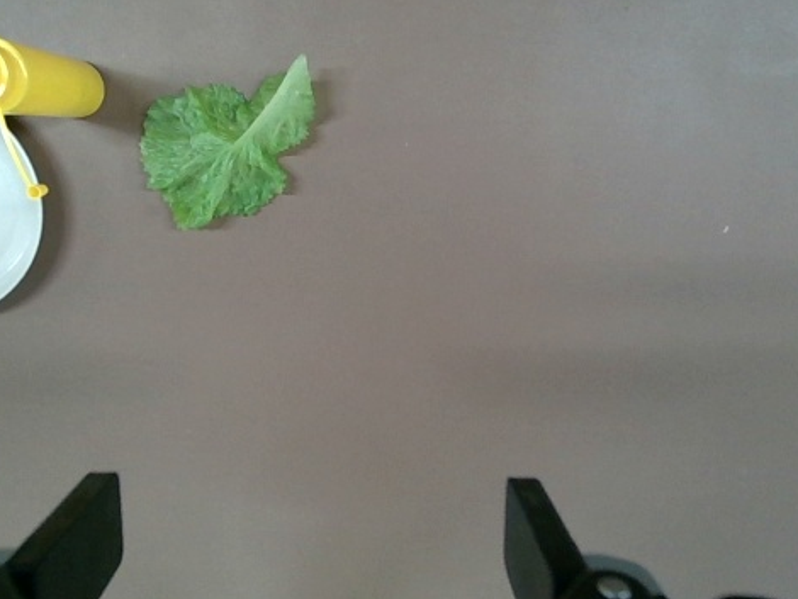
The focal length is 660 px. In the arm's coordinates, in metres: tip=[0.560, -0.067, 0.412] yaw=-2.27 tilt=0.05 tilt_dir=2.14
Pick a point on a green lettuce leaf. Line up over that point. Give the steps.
Green lettuce leaf: pixel (228, 148)
Spot straight below the gripper: (352, 247)
Offset right in the picture ≈ -0.100 m
Offset up in the picture ≈ 0.086 m
Picture right, in the arm's axes = (cos(yaw), sin(yaw)) = (cos(-2.27), sin(-2.27)) = (-0.644, -0.765)
Picture up, in the arm's axes = (-sin(yaw), cos(yaw)) = (0.765, -0.644)
Move = offset right × picture right + offset up × picture up = -0.100 × (-0.644, -0.765) + 0.086 × (0.765, -0.644) = (0.130, 0.021) m
Goal = tip + move = (0.560, -0.067) + (0.130, 0.021) = (0.690, -0.046) m
Length of the move = √(0.130² + 0.021²) = 0.132 m
Lined up before moving (within 0.02 m)? 0.132 ≥ 0.02, so no
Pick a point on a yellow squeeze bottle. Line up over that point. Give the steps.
Yellow squeeze bottle: pixel (29, 78)
Spot straight below the gripper: (352, 247)
Offset right in the picture ≈ -0.202 m
Offset up in the picture ≈ 0.132 m
Picture right, in the arm's axes = (cos(yaw), sin(yaw)) = (cos(-2.27), sin(-2.27)) = (-0.644, -0.765)
Picture up, in the arm's axes = (-sin(yaw), cos(yaw)) = (0.765, -0.644)
Move = offset right × picture right + offset up × picture up = -0.202 × (-0.644, -0.765) + 0.132 × (0.765, -0.644) = (0.231, 0.070) m
Goal = tip + move = (0.560, -0.067) + (0.231, 0.070) = (0.791, 0.003) m
Length of the move = √(0.231² + 0.070²) = 0.241 m
Lined up before moving (within 0.02 m)? 0.241 ≥ 0.02, so no
